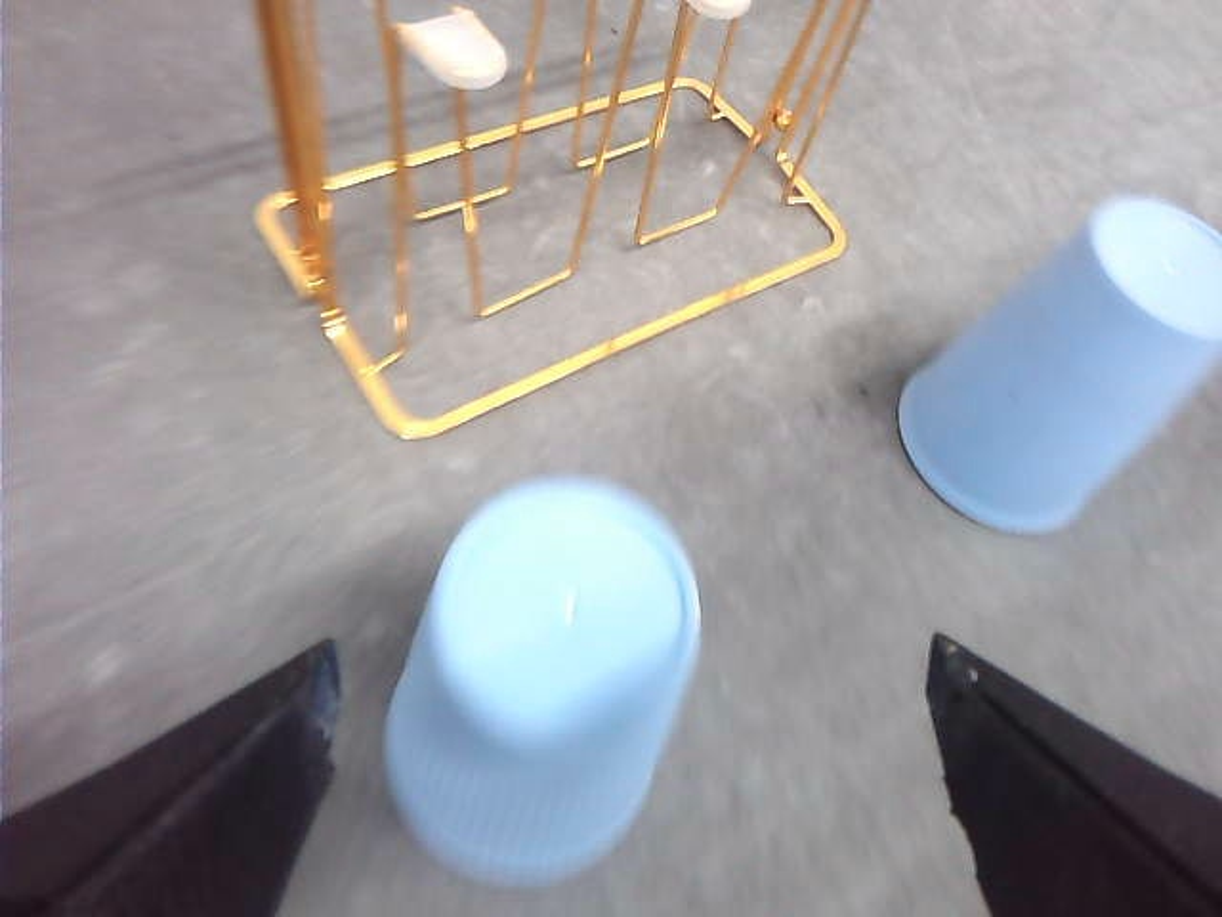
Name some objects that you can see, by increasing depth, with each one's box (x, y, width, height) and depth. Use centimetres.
1. blue plastic cup: [386, 478, 313, 407], 17.4 cm
2. blue plastic cup: [899, 197, 323, 336], 30.8 cm
3. gold wire rack: [256, 0, 613, 439], 39.0 cm

